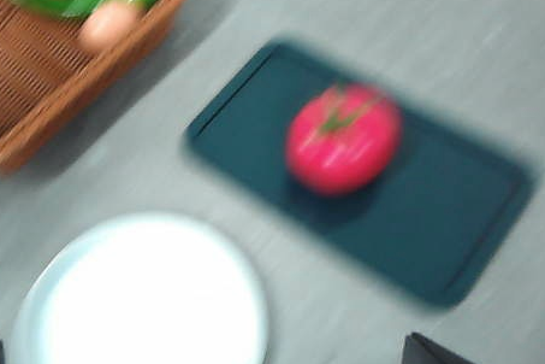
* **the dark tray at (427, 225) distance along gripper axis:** 297 millimetres.
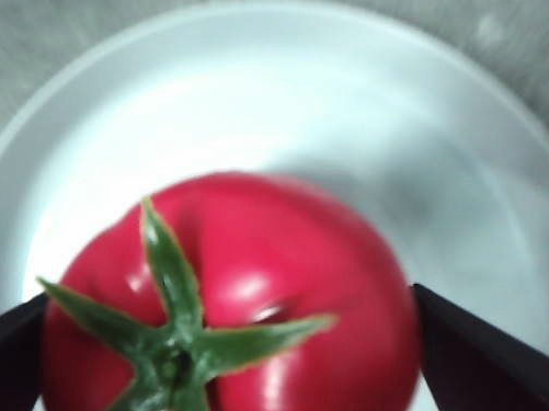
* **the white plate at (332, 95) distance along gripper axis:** 49 millimetres.
